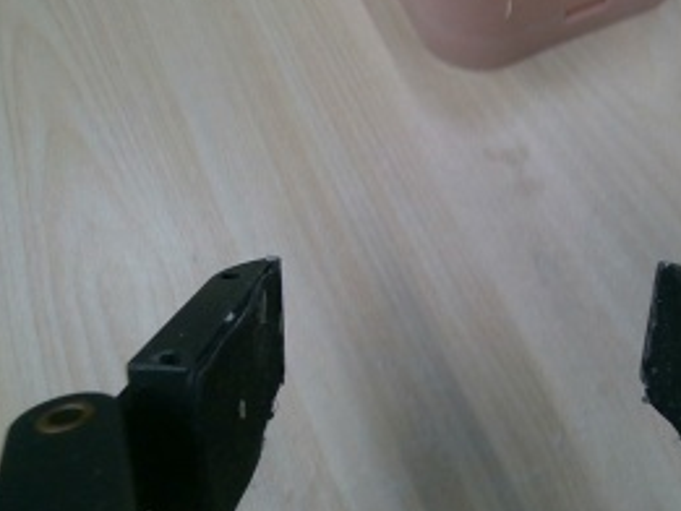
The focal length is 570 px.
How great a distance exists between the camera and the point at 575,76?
0.160 m

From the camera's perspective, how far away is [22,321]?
0.168m

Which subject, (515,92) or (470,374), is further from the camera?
(515,92)

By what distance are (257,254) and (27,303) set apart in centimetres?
6.6

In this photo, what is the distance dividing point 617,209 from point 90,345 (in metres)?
0.148

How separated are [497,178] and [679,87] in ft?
0.200

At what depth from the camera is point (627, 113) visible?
0.506 feet

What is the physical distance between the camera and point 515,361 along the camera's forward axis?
0.461ft

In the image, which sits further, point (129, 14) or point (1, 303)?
point (129, 14)

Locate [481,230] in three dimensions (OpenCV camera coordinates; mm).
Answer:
(39, -7, 152)

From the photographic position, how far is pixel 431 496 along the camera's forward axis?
0.442ft

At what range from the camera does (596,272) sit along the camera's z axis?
0.469 feet

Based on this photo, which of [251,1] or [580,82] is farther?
[251,1]

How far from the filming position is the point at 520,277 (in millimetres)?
146

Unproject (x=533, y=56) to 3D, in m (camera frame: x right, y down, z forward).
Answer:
(0.058, -0.060, 0.165)

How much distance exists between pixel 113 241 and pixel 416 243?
0.283 feet

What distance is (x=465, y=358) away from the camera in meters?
0.143

